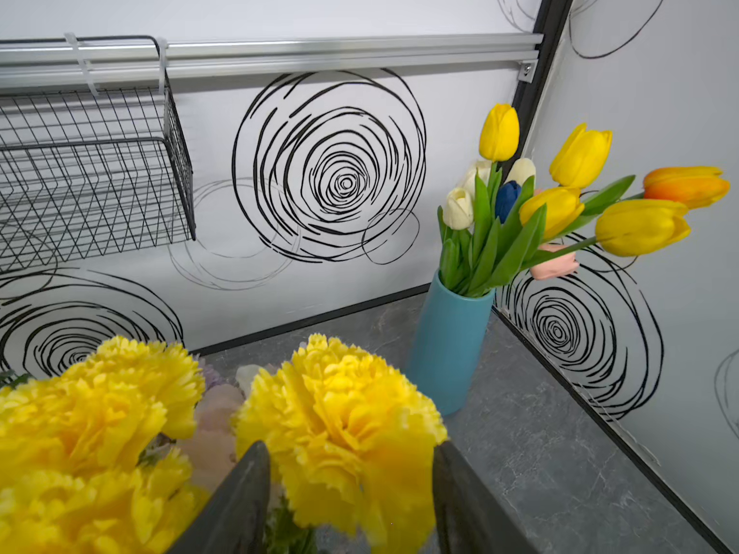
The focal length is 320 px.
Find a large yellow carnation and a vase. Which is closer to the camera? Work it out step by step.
Large yellow carnation: at (118, 510), depth ≈ 8.9 cm
Vase: at (453, 317), depth ≈ 38.0 cm
Compare the depths: 8.9 < 38.0
Answer: large yellow carnation
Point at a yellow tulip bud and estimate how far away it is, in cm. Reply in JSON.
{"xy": [576, 166], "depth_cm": 25.2}
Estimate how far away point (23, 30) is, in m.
0.305
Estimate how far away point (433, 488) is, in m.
0.092
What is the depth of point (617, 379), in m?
0.508
